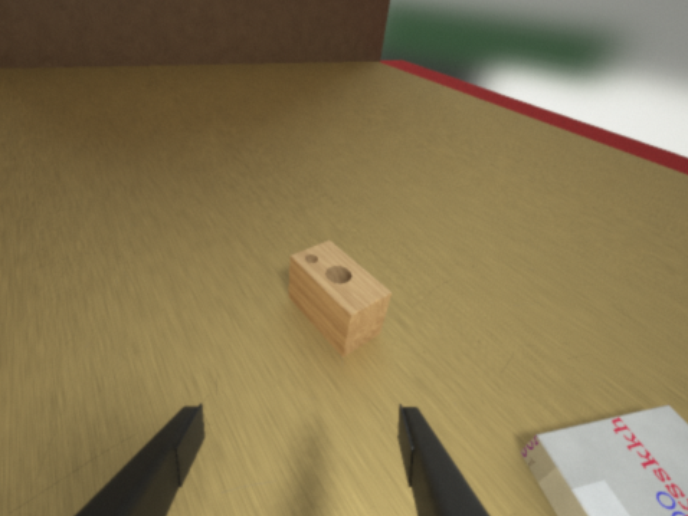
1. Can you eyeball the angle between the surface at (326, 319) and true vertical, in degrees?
0°
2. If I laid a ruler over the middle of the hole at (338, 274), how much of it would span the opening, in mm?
19 millimetres
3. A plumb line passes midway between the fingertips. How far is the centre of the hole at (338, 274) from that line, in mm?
135 millimetres
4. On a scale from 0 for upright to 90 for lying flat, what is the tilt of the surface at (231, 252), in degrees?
90°
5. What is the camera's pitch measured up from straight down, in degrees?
51°
